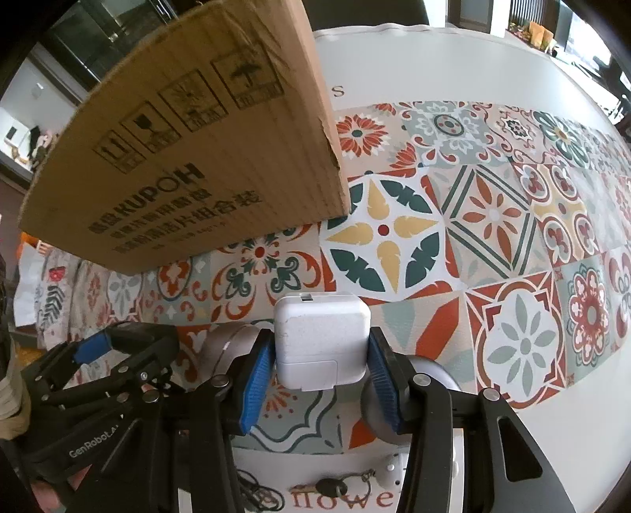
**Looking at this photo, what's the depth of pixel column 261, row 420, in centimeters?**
14.5 centimeters

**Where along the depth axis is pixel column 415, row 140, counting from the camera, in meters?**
0.177 meters

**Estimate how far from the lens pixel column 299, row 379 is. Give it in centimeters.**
10.5 centimeters

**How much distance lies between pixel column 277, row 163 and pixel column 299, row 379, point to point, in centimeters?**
10.0 centimeters

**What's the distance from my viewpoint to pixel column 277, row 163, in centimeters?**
10.3 centimeters

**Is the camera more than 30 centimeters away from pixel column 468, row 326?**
no

